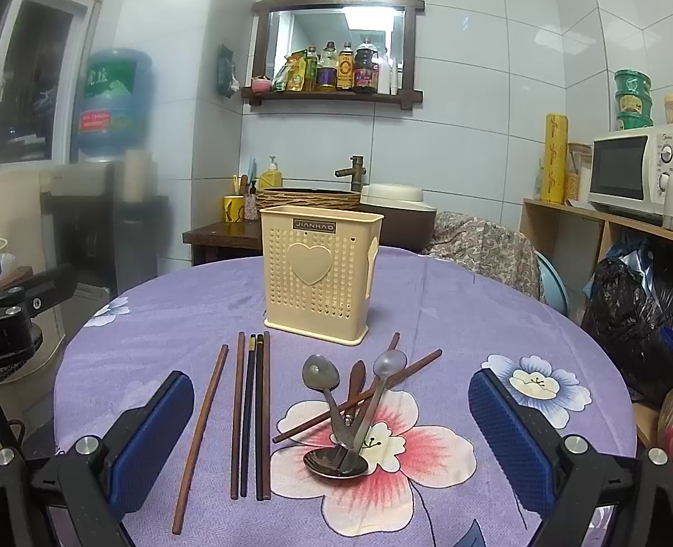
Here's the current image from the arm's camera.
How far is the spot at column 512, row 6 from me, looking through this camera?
approx. 42.6 inches

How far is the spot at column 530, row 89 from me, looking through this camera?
approx. 47.1 inches

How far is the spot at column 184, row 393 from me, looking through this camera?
approx. 3.8 inches

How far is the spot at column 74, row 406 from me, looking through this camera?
approx. 9.3 inches

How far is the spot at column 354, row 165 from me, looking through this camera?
approx. 52.4 inches

